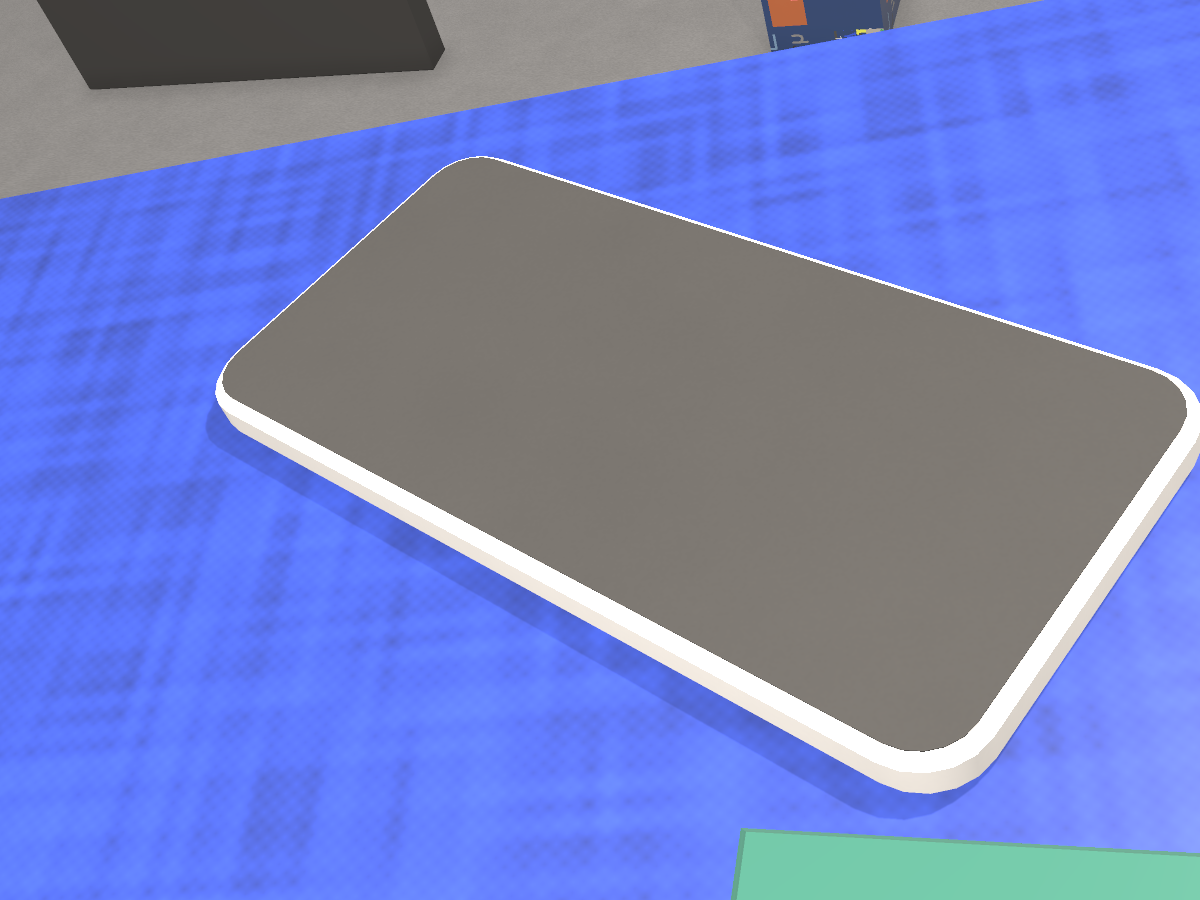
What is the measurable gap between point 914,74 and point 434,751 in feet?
0.522

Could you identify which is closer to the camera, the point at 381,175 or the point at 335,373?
the point at 335,373

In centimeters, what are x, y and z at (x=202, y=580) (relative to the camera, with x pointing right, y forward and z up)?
(-6.4, 24.0, -2.1)

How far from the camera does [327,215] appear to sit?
0.986ft

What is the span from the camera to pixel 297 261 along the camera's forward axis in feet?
0.960

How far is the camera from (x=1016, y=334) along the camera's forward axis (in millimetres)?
219

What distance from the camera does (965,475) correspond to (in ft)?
0.670

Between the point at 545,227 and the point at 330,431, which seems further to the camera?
the point at 545,227

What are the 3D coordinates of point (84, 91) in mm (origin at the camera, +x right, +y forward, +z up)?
(-778, 2241, 541)

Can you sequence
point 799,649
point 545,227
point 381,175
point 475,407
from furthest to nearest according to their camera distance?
point 381,175 > point 545,227 > point 475,407 > point 799,649

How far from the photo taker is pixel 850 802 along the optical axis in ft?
0.607

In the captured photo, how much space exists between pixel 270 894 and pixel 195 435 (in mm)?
96

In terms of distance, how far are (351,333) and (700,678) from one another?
98 millimetres

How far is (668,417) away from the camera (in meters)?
0.226

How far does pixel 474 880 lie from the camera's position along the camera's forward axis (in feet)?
0.628

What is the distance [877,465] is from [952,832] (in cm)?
5.3

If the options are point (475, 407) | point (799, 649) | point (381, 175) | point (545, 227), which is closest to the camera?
point (799, 649)

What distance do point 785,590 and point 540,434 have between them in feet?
0.168

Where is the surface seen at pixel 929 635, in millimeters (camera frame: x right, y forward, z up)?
(42, 189, -24)

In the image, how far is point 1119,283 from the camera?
0.232 meters

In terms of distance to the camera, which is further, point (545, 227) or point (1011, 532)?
point (545, 227)

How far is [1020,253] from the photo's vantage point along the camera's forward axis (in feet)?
0.795

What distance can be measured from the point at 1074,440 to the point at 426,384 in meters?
0.103
